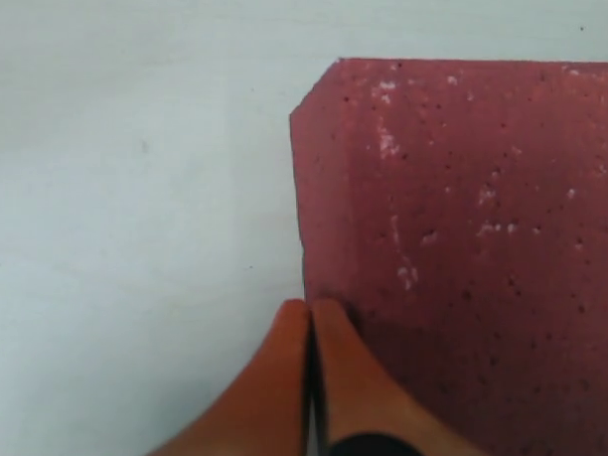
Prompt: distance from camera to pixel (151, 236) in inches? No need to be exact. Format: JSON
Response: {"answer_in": 6}

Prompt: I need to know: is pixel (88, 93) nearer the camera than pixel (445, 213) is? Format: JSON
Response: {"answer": false}

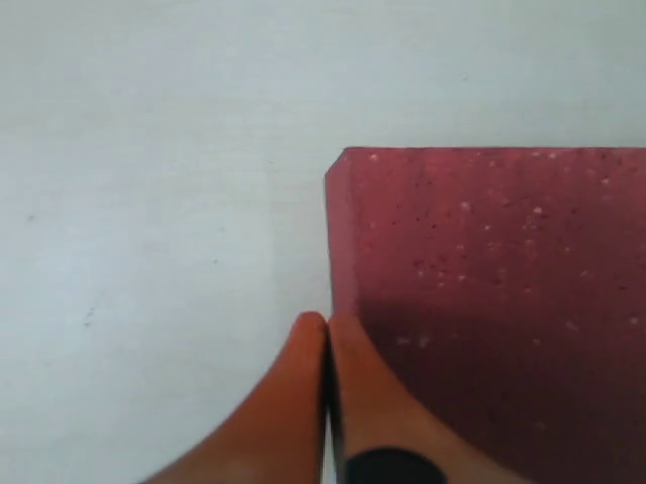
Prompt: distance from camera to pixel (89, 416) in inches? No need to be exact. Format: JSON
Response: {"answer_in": 7}

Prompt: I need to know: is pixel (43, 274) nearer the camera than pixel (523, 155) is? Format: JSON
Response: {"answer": false}

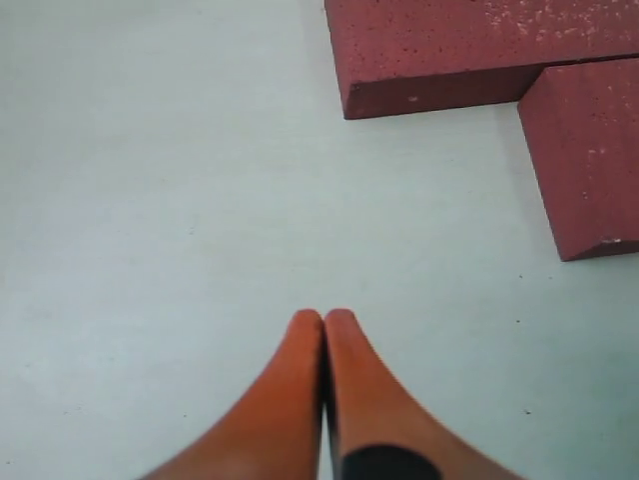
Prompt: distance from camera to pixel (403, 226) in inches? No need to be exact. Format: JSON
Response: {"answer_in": 13}

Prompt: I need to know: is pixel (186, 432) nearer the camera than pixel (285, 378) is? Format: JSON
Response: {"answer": false}

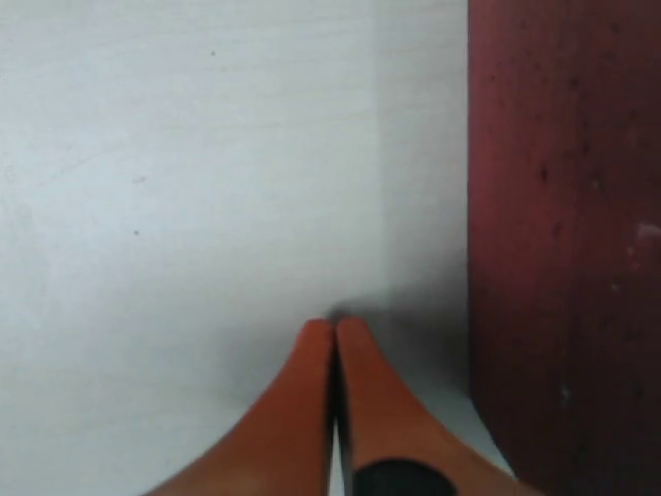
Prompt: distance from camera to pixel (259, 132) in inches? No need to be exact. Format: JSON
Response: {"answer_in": 5}

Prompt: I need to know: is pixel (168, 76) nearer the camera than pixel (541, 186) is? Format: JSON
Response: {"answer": false}

